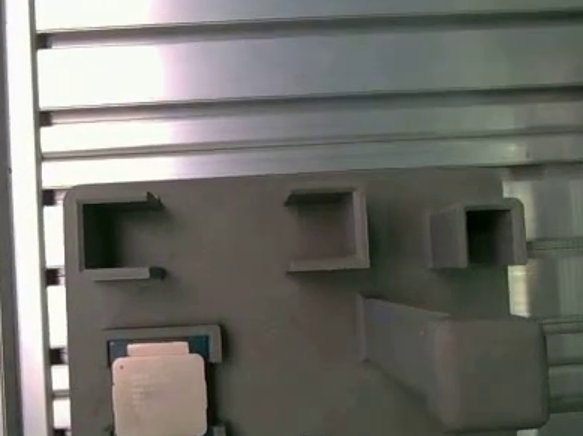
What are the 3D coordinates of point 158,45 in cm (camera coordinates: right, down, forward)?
(-6.8, -8.8, 30.2)

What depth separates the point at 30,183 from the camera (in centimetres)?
29.0

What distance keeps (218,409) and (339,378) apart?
2.41 inches

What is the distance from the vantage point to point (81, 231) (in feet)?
0.813

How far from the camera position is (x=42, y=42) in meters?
0.300

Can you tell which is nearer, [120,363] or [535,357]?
[535,357]

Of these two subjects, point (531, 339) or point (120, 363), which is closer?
point (531, 339)

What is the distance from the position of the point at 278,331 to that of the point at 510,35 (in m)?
0.194

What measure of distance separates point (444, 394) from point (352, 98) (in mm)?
188

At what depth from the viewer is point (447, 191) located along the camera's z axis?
0.304 metres

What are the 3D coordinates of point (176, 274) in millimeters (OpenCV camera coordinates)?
(-57, 28, 288)

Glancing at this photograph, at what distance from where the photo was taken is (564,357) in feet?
1.014

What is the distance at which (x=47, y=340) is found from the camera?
285mm

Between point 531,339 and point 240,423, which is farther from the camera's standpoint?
point 240,423

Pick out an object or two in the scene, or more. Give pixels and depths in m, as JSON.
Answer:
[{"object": "cpu", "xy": [162, 394], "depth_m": 0.267}, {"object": "grey tray", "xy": [266, 286], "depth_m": 0.291}]

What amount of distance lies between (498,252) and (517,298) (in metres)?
0.045

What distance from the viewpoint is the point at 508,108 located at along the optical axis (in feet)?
1.038

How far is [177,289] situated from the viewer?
0.943ft
